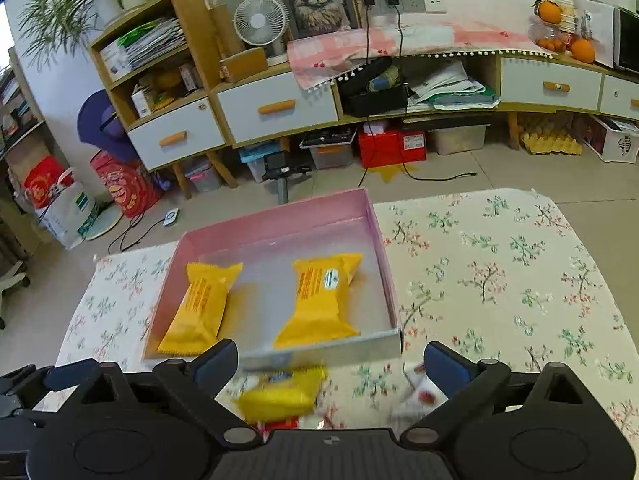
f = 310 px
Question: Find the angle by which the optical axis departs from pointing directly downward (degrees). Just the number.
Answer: 49

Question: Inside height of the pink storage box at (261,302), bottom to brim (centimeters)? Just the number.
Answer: 4.6

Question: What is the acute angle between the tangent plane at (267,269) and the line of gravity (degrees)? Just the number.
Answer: 88

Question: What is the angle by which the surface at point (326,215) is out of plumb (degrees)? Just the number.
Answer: 6

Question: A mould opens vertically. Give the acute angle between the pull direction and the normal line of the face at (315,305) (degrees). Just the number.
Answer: 4

